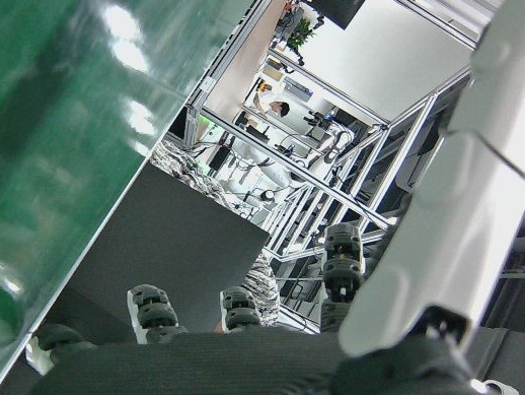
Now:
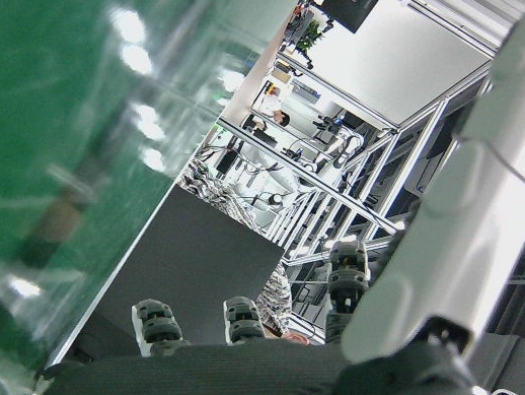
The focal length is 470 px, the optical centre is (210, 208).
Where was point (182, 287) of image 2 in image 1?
[169, 272]
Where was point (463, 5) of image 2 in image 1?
out of view
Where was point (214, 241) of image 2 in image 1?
[199, 226]
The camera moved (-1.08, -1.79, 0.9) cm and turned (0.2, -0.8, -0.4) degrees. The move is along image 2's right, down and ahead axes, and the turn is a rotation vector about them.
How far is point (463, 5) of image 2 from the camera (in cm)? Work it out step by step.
Match in image 1: out of view, so can't triangulate
Estimated depth ≈ 53.3 cm
